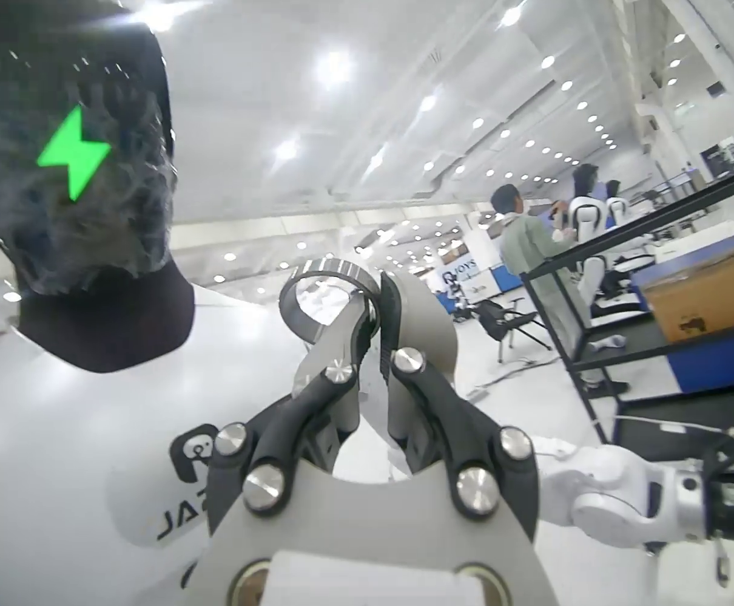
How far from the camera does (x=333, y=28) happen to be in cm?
274.6

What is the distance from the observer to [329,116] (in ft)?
12.320

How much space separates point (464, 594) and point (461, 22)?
4707 millimetres

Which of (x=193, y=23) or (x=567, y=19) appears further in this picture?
(x=567, y=19)

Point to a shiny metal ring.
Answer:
(329,267)

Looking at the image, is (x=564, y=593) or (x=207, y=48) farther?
(x=207, y=48)

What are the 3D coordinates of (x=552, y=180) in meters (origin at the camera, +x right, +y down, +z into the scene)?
(4.590, -3.017, 6.904)

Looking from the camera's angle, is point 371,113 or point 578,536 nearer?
point 578,536

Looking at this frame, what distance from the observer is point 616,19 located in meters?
3.526

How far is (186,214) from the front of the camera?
436.3 cm

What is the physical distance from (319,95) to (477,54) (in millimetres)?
2234

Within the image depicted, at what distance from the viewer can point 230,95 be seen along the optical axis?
298.0 centimetres

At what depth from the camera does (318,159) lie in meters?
4.408

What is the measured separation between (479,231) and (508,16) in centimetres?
380.8

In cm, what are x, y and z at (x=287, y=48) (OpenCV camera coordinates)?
(-80.7, -262.8, 277.4)

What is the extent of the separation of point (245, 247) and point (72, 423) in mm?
5260

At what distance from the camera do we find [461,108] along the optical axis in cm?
448.8

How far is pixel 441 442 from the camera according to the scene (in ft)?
0.229
